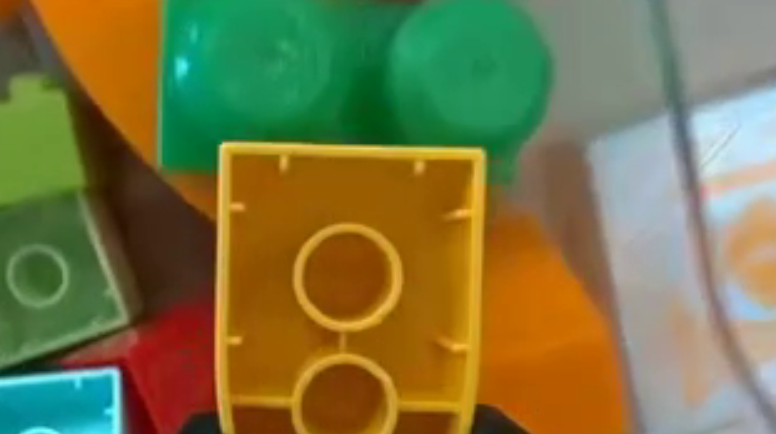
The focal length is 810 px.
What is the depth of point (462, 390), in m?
0.097
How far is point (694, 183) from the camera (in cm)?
17.4
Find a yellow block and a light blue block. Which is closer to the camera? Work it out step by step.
Yellow block: pixel (348, 220), depth ≈ 10.0 cm
Light blue block: pixel (38, 422), depth ≈ 14.8 cm
Compare the depths: 10.0 < 14.8
Answer: yellow block
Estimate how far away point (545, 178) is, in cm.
19.3
